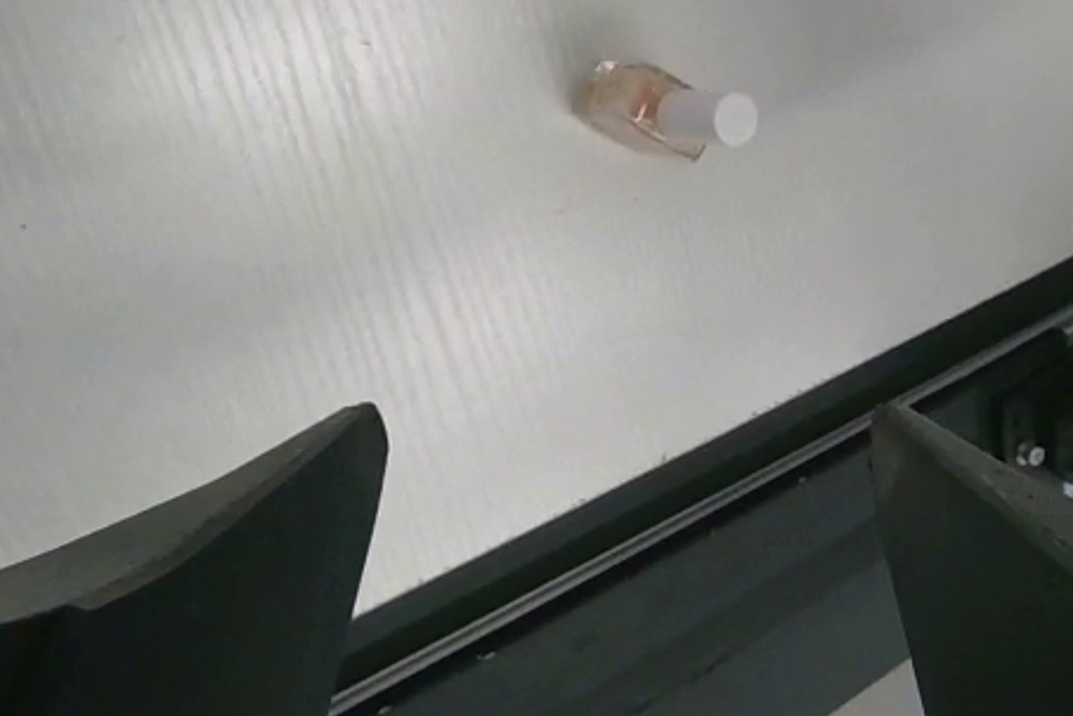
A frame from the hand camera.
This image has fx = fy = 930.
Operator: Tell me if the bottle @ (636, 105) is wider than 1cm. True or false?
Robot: True
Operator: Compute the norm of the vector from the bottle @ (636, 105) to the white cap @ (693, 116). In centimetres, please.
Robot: The bottle @ (636, 105) and the white cap @ (693, 116) are 2.4cm apart.
